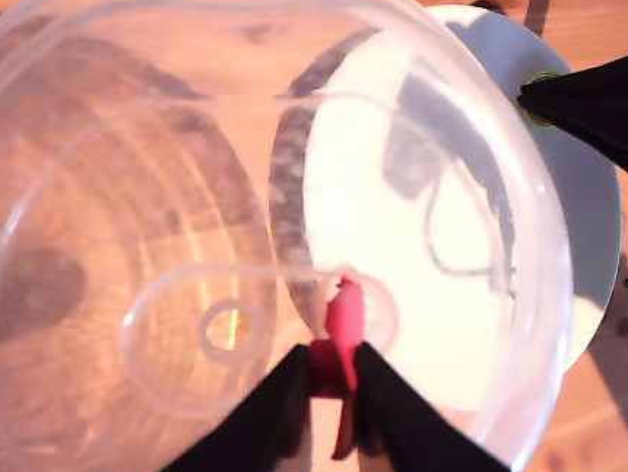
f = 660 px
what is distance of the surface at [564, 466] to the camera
Its depth is about 37.2 cm.

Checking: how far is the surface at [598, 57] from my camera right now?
It's roughly 40.4 cm from the lens.

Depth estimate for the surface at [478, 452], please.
About 9.0 cm.

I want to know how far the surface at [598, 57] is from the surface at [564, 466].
I get 24.3 cm.

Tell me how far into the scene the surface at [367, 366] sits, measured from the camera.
About 12.0 cm from the camera.

